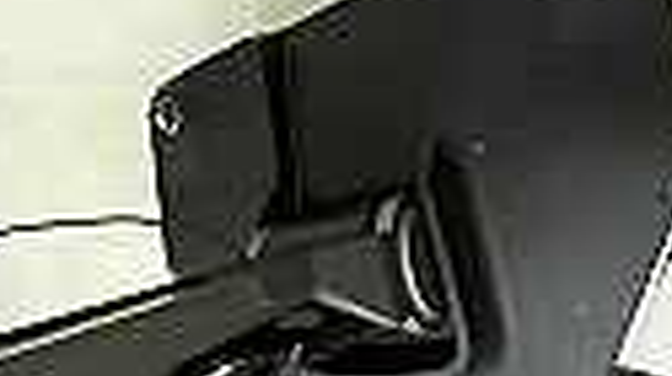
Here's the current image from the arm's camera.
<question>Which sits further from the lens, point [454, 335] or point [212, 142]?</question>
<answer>Point [212, 142]</answer>
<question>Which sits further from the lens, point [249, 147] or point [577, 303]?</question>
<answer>Point [249, 147]</answer>
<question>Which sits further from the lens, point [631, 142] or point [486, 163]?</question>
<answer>Point [486, 163]</answer>
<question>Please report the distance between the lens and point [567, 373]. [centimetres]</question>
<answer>39.7 centimetres</answer>
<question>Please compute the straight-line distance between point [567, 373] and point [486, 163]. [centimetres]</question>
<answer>18.7 centimetres</answer>
